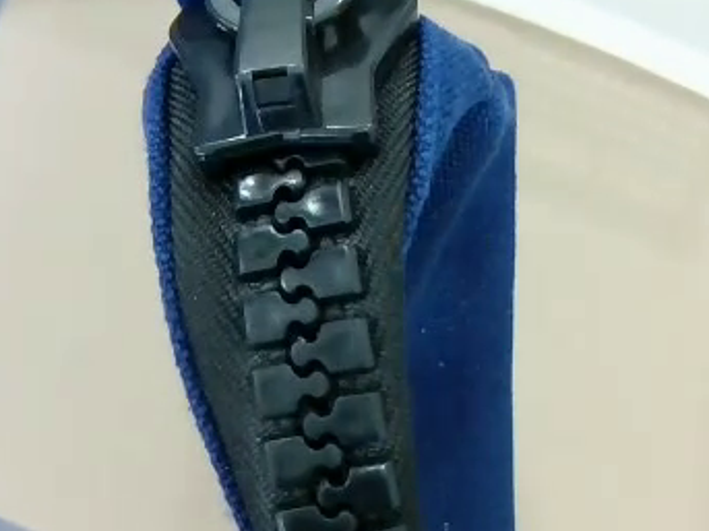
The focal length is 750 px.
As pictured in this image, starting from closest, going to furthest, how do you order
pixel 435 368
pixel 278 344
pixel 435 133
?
pixel 278 344
pixel 435 133
pixel 435 368

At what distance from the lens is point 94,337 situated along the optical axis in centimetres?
45.9

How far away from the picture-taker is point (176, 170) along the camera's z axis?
8.8 cm

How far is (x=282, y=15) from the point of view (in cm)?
8.5

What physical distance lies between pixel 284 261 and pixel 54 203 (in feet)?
1.389

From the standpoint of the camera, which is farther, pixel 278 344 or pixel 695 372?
pixel 695 372

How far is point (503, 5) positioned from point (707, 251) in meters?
0.201

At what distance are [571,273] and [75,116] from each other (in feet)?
1.077

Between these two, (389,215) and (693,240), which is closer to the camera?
(389,215)

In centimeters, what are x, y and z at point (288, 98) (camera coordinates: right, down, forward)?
(-0.7, -1.8, 8.1)

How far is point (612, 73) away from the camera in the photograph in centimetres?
44.8

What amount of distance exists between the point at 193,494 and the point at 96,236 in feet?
0.583

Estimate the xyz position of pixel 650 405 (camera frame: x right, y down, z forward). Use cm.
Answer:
(19.1, 8.7, 45.3)

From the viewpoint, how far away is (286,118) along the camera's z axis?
81 mm

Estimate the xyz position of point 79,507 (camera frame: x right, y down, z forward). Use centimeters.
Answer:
(-18.5, 16.0, 46.3)

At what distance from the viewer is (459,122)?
0.114m

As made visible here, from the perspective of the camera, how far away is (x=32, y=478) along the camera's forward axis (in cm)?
46.3

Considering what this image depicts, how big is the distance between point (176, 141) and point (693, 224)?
433 millimetres

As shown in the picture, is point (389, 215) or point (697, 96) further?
point (697, 96)

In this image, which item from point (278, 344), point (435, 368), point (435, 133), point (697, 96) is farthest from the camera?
point (697, 96)

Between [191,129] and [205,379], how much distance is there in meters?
0.030

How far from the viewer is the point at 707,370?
17.79 inches

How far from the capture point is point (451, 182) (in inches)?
4.58
